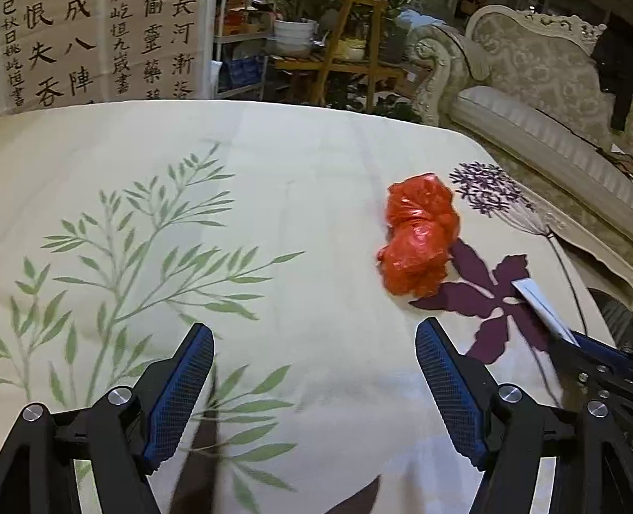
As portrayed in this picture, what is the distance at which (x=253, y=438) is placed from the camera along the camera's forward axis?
0.126 metres

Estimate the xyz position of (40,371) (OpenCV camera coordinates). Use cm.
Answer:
(-13.8, 6.0, 11.7)

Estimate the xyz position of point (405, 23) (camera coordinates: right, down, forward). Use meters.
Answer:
(0.353, -0.911, 1.044)

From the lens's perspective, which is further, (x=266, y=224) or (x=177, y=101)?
(x=177, y=101)

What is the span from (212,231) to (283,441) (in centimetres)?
13.5

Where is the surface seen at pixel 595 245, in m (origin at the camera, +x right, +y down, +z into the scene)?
(1.346, -0.040, 1.192)

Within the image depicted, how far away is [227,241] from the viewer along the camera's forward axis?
204 millimetres

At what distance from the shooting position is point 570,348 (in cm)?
15.6

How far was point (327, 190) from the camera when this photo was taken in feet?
0.847

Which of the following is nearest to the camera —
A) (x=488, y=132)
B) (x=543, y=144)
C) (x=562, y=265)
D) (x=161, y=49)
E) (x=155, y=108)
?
(x=562, y=265)

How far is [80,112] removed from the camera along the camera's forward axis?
0.996ft

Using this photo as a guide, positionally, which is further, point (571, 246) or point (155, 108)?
point (571, 246)

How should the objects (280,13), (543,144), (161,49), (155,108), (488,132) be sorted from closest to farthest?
(155,108) → (161,49) → (280,13) → (543,144) → (488,132)

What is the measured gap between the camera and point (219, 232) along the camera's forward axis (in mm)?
207

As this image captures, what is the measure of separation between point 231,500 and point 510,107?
166.0cm

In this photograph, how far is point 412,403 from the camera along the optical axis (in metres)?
0.148

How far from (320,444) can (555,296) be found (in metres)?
0.211

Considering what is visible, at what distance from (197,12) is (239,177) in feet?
2.720

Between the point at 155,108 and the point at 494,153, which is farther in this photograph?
the point at 494,153

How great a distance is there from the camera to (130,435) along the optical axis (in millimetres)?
64

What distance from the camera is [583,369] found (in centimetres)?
13.8

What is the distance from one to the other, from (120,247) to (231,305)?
84 mm

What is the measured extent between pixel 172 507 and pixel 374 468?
87mm
